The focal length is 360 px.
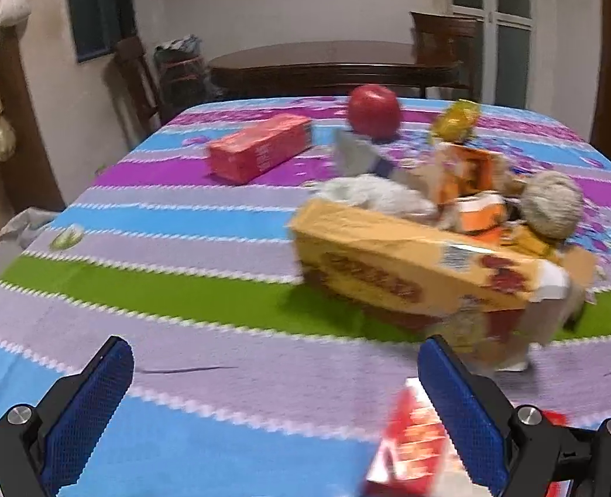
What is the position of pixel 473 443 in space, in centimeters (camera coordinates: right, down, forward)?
(4.2, 4.8, 7.2)

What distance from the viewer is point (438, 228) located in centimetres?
20.9

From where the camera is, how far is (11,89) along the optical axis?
850 millimetres

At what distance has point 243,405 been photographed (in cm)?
16.4

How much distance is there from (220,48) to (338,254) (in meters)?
2.240

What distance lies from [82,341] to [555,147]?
620 millimetres

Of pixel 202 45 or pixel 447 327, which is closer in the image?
pixel 447 327

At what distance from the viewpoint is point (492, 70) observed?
1946 mm

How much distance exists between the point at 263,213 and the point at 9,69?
1.239 m

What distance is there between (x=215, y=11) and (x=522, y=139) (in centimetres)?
209.2

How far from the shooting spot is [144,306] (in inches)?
8.74

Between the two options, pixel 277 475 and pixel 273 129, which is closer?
pixel 277 475

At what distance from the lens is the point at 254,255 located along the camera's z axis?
0.263m

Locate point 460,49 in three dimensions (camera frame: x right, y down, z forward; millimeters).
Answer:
(944, -1153, 1750)

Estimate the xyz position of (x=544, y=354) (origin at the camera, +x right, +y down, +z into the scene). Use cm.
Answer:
(14.2, 6.2, 17.2)

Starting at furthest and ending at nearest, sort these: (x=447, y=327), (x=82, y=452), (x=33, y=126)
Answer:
(x=33, y=126)
(x=447, y=327)
(x=82, y=452)

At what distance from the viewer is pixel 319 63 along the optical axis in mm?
1056

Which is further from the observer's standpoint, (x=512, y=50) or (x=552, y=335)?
(x=512, y=50)

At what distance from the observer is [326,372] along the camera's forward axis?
0.180 meters

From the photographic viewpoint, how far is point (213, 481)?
0.430ft

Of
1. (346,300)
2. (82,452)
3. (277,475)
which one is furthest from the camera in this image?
(346,300)

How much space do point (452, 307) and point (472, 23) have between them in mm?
2102

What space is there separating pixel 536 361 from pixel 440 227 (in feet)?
0.330
